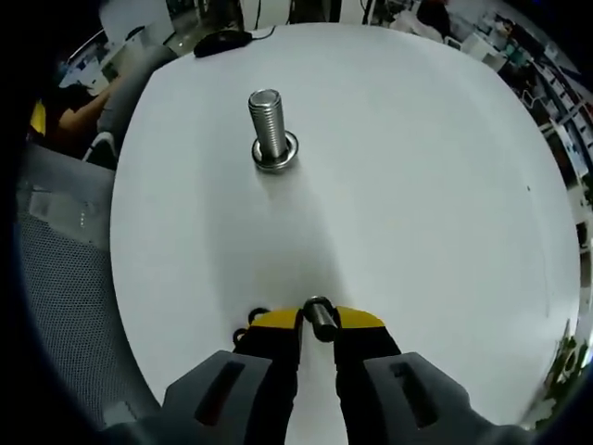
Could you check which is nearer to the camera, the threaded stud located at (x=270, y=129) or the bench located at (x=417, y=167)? Should be the threaded stud.
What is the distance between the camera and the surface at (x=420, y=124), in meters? The depth is 0.172 meters.
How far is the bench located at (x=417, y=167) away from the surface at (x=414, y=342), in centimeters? 15.0 centimeters
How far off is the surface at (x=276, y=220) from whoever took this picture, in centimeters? 13.8 centimeters from the camera.
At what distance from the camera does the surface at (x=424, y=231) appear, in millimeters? Around 140 millimeters.
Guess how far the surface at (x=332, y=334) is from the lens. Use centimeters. Estimated at 7.8 centimeters.
